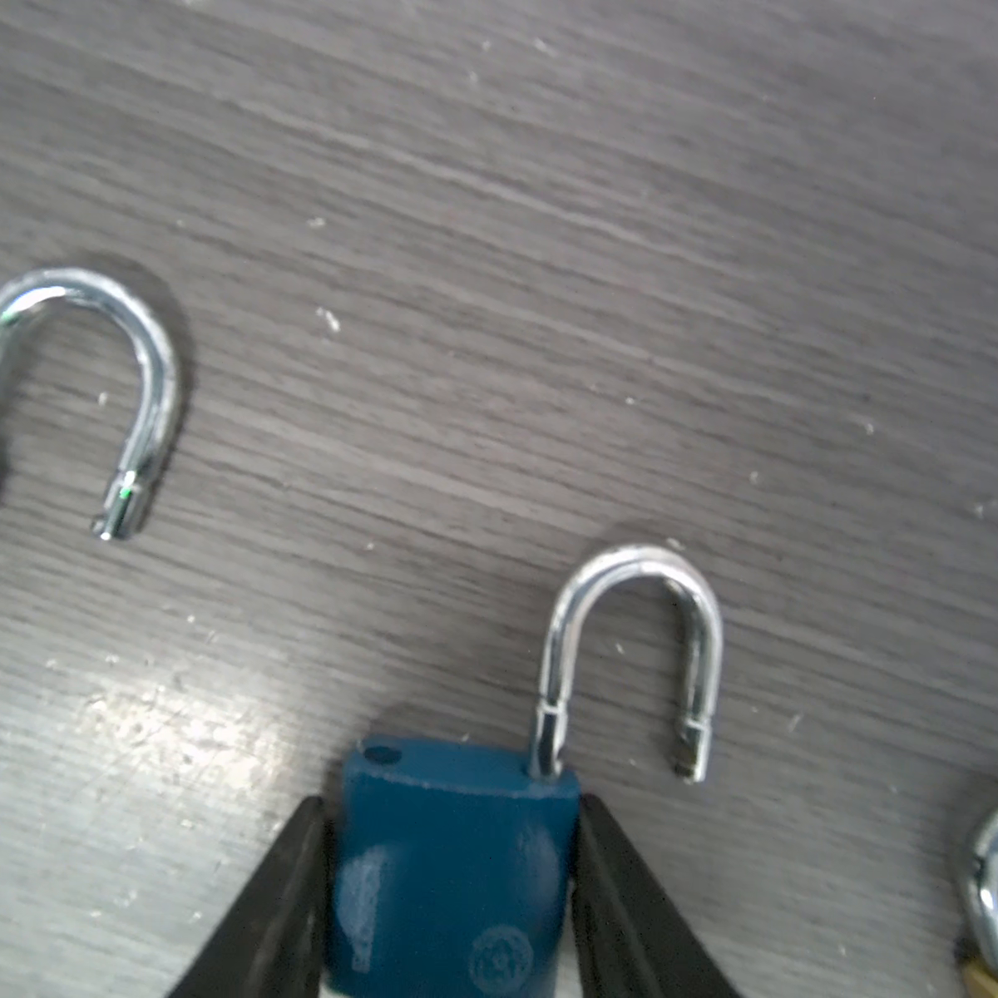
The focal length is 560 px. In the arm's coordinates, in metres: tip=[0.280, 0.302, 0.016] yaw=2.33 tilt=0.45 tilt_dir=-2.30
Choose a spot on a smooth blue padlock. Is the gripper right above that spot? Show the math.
Smooth blue padlock: pixel (457, 829)
Spot straight below the gripper: (446, 824)
Error right in the image: about 0.002 m
Error up in the image: about 0.006 m
Image right, in the arm's axes = (cos(yaw), sin(yaw)) = (cos(2.33), sin(2.33)) = (-0.688, 0.725)
Image up, in the arm's axes = (-sin(yaw), cos(yaw)) = (-0.725, -0.688)
Move = error right * image right + error up * image up = 0.002 * (-0.688, 0.725) + 0.006 * (-0.725, -0.688) = (-0.006, -0.003) m
Goal = tip + move = (0.280, 0.302) + (-0.006, -0.003) = (0.274, 0.299) m
Length of the move = sqrt((-0.006)^2 + (-0.003)^2) = 0.007 m
Lined up (within 0.02 m)? 0.007 < 0.02, so yes
